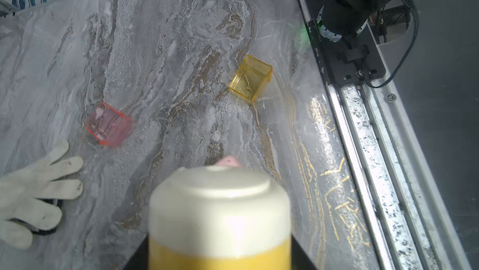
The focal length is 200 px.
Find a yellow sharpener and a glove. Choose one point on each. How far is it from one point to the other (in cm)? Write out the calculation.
Yellow sharpener: at (255, 72), depth ≈ 33.3 cm
Glove: at (3, 200), depth ≈ 31.3 cm
Gap across the image ≈ 44.6 cm
Depth gap = 33.3 - 31.3 = 2.0 cm
Total distance = √(gap across the image² + depth gap²) = √(44.6² + 2.0²) = 44.6 cm
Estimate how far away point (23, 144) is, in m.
0.386
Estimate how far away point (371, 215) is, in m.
0.256
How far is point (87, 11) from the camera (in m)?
0.440
